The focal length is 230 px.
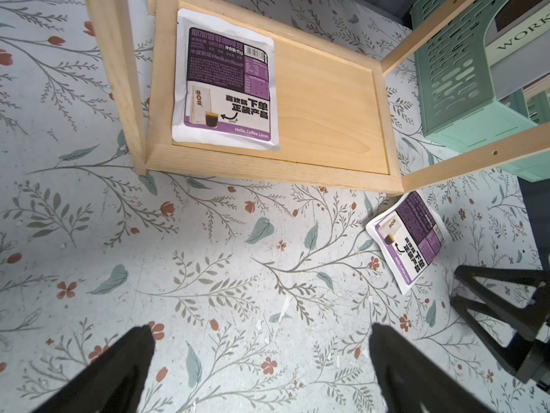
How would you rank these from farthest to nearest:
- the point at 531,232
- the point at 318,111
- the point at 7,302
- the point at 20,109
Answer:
the point at 531,232 > the point at 318,111 > the point at 20,109 > the point at 7,302

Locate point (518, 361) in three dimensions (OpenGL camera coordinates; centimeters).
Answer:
(27.8, -16.6, -28.8)

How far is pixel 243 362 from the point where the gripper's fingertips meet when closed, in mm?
129

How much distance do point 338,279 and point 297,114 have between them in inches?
6.86

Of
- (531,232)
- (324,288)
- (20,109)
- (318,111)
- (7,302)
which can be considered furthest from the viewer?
(531,232)

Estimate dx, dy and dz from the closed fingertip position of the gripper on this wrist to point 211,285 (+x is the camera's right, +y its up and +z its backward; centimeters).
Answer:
(-4.9, -1.4, -10.4)

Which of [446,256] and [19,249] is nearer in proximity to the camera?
[19,249]

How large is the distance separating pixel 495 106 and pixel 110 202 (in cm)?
45.0

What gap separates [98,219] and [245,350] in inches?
6.26

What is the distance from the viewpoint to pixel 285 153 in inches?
9.29

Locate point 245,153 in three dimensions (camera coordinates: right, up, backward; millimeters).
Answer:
(-28, 47, -217)

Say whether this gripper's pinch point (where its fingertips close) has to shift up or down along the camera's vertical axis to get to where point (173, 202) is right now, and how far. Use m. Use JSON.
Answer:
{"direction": "up", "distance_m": 0.053}

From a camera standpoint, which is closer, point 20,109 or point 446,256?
point 20,109

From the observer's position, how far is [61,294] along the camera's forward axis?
0.15 m

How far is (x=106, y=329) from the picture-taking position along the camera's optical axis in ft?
0.53

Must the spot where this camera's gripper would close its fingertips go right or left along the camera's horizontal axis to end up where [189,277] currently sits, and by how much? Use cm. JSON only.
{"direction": "left", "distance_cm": 6.6}

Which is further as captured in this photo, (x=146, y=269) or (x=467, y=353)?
(x=467, y=353)

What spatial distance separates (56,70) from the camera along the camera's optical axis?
0.18 meters

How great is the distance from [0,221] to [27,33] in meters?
0.15

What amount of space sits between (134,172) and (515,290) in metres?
0.57

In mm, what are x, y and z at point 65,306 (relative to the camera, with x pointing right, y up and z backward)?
(-148, -66, -153)

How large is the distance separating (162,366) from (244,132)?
19.0cm

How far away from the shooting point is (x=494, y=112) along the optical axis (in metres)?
0.33

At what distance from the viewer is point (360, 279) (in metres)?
0.27

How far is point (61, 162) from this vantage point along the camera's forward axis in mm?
169

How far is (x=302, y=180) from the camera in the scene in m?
0.24

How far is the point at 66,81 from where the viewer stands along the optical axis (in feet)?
0.59
